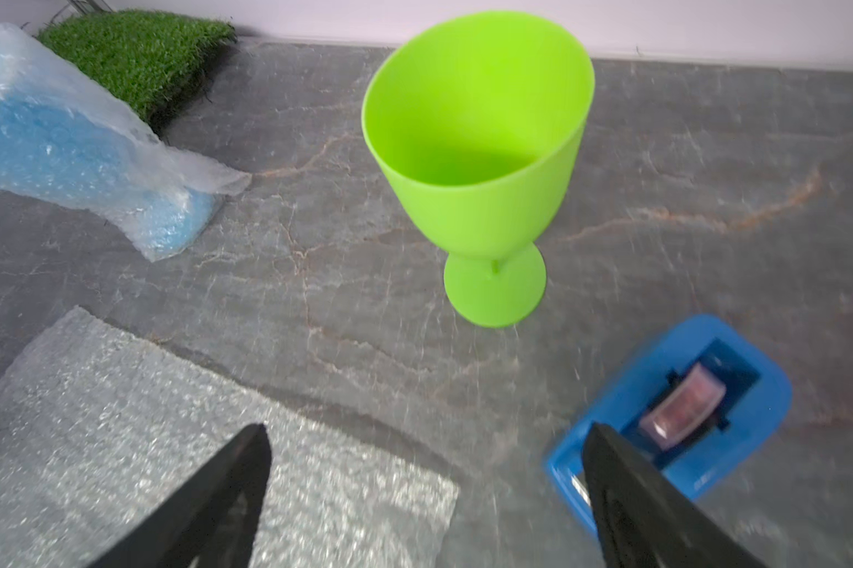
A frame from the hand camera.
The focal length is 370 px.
the bubble wrap sheet at (106, 417) lateral side relative to the gripper ... Left
fingertip approach offset of the bubble wrap sheet at (106, 417) ... 140 millimeters
fingers to the small blue tape dispenser at (697, 401) forward along the approach axis ... 58 millimeters
the small blue tape dispenser at (697, 401) side-to-side offset from the jaws ... Right by 124 millimeters
